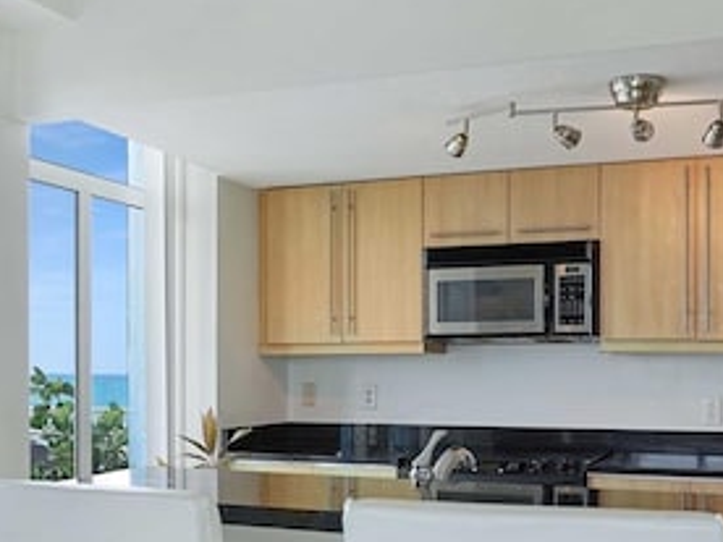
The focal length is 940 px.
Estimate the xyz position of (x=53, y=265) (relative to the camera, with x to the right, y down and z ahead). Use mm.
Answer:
(-1197, -10, 3744)

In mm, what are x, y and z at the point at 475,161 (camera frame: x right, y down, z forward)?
(489, -458, 4063)

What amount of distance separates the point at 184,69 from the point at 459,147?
36.4 inches

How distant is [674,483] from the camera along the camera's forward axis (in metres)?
3.70

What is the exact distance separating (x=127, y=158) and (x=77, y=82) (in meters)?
0.93

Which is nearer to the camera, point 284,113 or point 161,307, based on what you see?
point 284,113

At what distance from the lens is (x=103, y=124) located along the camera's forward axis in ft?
11.1

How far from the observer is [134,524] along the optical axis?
1289 mm

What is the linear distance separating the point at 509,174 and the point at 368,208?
0.69 metres

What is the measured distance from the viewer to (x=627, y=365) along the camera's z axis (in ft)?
14.1

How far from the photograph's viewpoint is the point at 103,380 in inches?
155

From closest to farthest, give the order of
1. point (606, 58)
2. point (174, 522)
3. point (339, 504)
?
point (174, 522) < point (339, 504) < point (606, 58)

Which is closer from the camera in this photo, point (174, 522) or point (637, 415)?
point (174, 522)

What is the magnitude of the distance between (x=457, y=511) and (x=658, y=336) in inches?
119

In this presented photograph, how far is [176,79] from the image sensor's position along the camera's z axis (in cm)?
312

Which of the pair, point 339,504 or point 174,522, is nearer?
point 174,522

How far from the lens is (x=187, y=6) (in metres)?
3.14

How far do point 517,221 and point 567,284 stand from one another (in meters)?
0.37

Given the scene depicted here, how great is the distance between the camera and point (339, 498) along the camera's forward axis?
1716 mm

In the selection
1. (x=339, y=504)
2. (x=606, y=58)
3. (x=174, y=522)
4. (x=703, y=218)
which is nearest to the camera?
(x=174, y=522)

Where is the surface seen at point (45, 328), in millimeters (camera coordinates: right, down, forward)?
(-1207, 229, 3654)

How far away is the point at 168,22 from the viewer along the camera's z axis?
316 cm

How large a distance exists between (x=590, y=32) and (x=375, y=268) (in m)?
2.01
